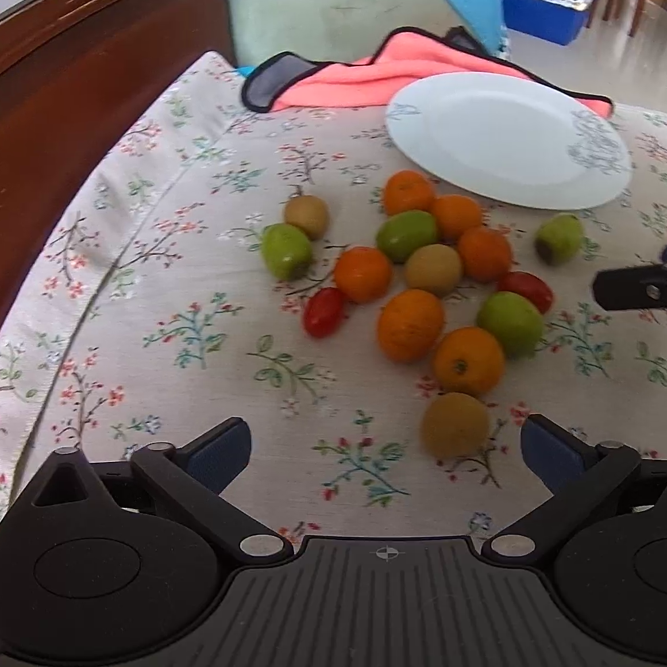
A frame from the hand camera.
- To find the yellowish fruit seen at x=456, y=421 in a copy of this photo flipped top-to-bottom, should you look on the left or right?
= right
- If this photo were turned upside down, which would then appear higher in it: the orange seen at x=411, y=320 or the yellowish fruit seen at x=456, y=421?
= the yellowish fruit
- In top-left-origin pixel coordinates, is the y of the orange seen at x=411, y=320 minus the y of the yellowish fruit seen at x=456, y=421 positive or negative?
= negative
